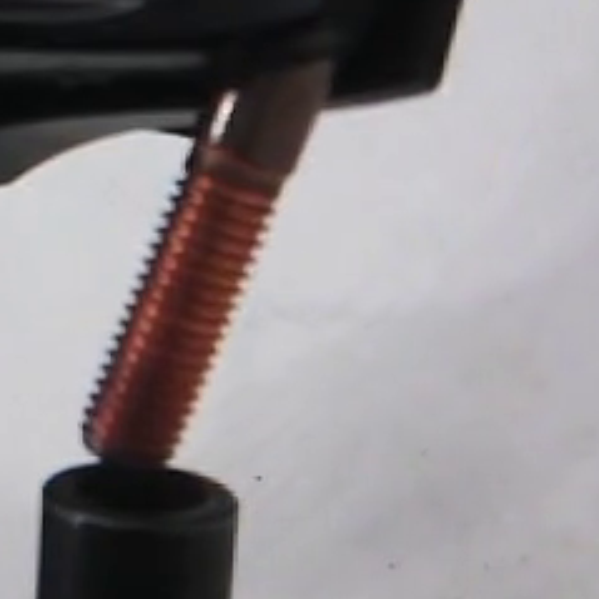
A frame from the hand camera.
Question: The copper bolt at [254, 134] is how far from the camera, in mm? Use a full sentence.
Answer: The depth of the copper bolt at [254, 134] is 101 mm.

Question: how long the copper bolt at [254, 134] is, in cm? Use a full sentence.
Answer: The estimated length of the copper bolt at [254, 134] is 3.6 cm.

